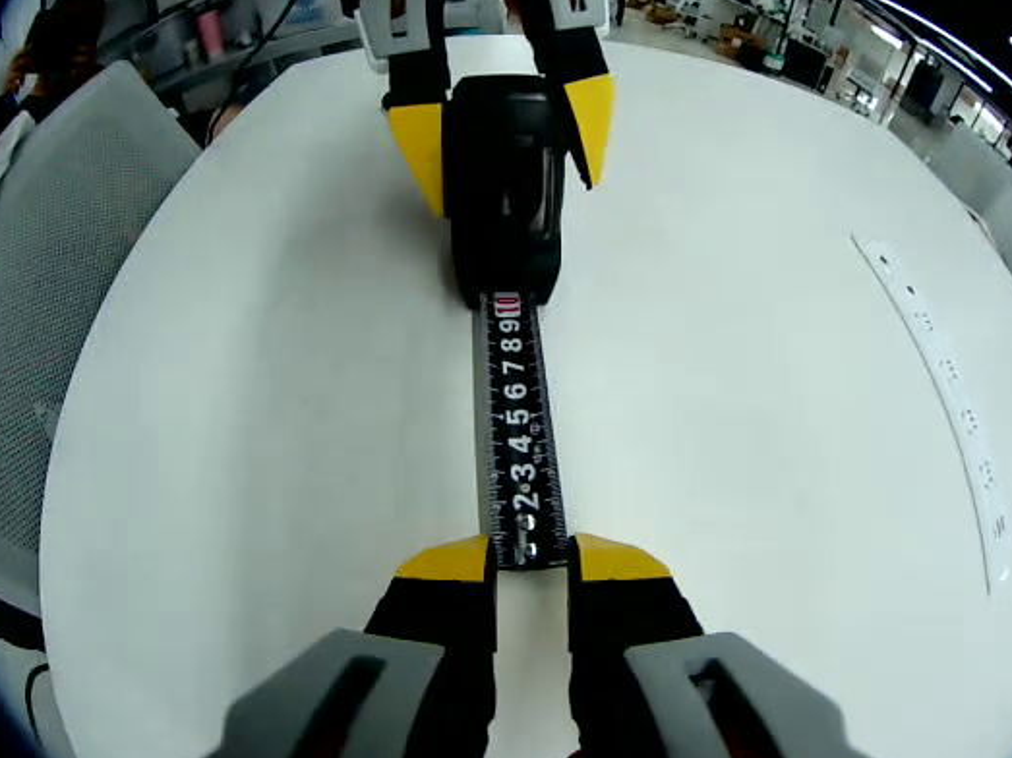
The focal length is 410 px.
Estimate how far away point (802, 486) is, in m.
0.141
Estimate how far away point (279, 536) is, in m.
0.117
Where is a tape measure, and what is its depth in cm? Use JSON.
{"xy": [527, 530], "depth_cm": 11.7}
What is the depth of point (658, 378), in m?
0.167
